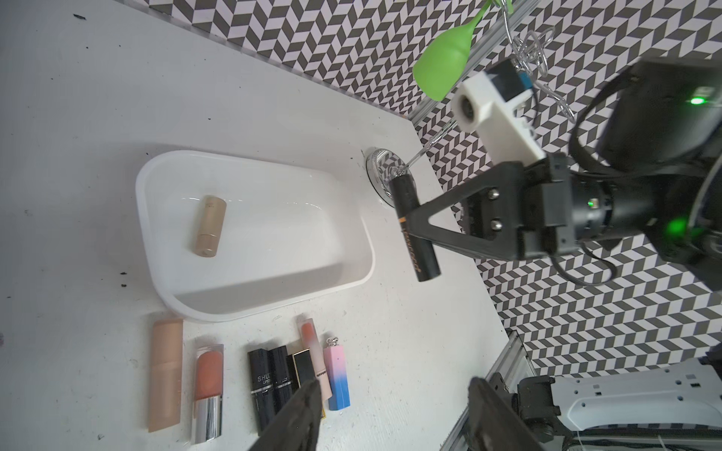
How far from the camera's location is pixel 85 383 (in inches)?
7.92

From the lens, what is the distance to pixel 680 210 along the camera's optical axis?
18.7 cm

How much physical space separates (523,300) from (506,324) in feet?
0.323

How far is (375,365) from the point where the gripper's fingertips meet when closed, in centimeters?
32.3

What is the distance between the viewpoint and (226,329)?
27.9cm

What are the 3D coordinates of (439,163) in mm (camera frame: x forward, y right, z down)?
(852, 192, -249)

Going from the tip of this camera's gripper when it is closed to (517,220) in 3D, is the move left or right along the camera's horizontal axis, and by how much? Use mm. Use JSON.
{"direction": "right", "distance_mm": 93}

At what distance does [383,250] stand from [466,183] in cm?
33.6

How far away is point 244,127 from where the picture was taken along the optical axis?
0.402 m

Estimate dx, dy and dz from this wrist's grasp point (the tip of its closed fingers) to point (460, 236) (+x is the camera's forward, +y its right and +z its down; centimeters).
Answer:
(9.0, 5.7, -5.5)

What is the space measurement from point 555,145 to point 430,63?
0.409 meters

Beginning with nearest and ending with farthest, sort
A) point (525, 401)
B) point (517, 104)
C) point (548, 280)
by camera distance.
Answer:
1. point (517, 104)
2. point (525, 401)
3. point (548, 280)

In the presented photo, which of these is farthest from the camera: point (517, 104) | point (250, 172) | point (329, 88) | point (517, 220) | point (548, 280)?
point (548, 280)

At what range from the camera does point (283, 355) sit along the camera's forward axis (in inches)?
11.42

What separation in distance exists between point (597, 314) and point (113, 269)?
3.006ft

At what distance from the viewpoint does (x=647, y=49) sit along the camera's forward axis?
0.528m

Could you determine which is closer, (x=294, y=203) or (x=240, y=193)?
(x=240, y=193)

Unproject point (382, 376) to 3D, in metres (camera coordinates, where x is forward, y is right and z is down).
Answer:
(0.393, -0.002, 0.194)

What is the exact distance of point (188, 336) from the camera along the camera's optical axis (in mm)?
255

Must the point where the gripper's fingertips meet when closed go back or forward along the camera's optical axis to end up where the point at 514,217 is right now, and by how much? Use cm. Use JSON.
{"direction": "forward", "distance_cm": 7.9}

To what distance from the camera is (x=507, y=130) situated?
200 millimetres

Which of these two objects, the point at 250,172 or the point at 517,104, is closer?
the point at 517,104

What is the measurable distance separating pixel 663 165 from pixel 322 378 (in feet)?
1.206

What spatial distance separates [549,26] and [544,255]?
29.04 inches

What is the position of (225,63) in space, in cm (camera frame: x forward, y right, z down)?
(41.9, -26.3, -27.9)

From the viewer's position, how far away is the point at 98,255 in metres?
0.234
